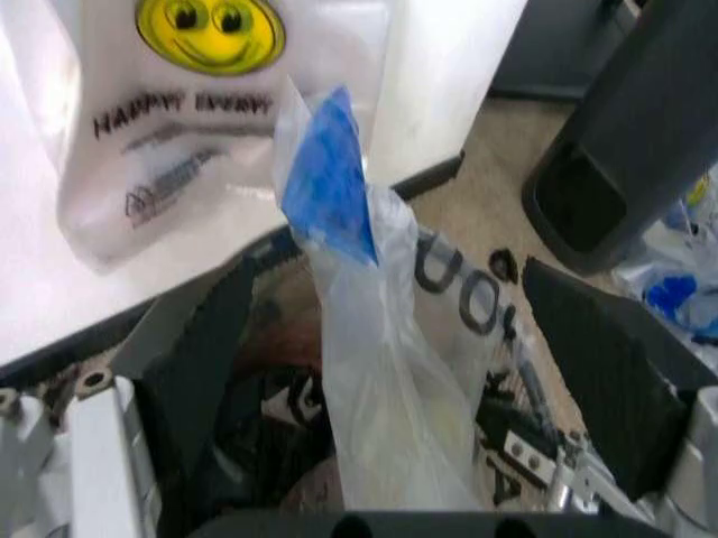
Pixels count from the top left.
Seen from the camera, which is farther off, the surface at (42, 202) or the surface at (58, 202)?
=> The surface at (42, 202) is deeper.
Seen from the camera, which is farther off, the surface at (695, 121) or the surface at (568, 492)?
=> The surface at (695, 121) is deeper.
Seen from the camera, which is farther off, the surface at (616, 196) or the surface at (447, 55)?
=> The surface at (616, 196) is deeper.
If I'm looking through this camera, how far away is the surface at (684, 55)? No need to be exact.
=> Around 0.53 meters.
